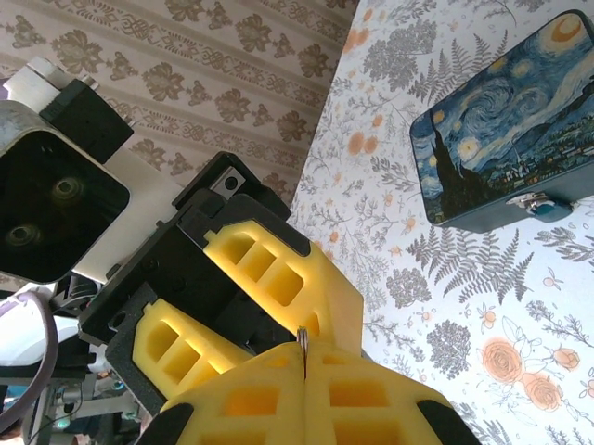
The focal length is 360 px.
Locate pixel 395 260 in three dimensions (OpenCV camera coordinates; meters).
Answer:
(0.132, 0.052, 0.494)

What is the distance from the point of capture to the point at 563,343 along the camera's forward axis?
0.312 meters

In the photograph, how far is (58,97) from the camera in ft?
0.391

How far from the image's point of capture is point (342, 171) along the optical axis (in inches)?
24.96

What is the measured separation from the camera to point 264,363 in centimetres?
7.8

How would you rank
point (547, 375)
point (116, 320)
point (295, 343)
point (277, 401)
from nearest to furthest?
point (277, 401)
point (295, 343)
point (116, 320)
point (547, 375)

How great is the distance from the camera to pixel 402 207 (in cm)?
50.0

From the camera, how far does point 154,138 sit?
2.233 feet

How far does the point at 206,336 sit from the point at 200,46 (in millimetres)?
663

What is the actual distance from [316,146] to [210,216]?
0.602 metres

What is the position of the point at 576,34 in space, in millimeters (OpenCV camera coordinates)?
(212, -143, 275)

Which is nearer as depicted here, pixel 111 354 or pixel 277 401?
pixel 277 401

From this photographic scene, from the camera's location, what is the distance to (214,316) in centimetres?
16.1

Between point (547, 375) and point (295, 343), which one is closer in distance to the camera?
point (295, 343)

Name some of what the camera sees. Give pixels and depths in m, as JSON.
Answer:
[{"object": "painted box", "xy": [492, 139], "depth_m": 0.320}, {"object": "padlock", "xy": [543, 207], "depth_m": 0.316}]

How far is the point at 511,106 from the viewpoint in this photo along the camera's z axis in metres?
0.308

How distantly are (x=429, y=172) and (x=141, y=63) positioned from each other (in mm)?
532

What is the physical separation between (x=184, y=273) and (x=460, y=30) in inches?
19.02
